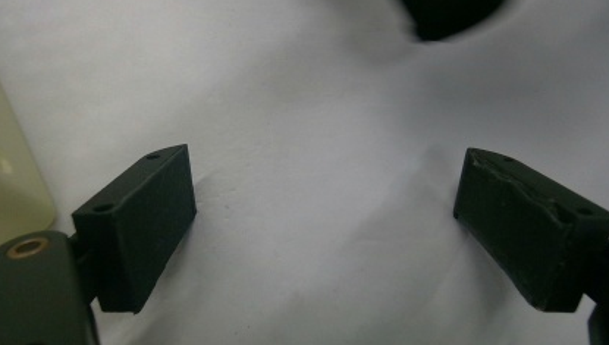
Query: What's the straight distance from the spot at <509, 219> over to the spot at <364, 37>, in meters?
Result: Around 0.096 m.
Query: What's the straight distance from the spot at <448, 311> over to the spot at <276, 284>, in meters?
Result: Around 0.050 m.
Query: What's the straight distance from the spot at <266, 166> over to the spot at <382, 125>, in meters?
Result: Around 0.045 m.
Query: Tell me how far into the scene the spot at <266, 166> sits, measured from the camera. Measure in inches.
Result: The depth is 4.3 in.
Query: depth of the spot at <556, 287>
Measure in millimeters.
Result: 60 mm from the camera.
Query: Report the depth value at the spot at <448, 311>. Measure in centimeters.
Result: Close to 9.0 cm.
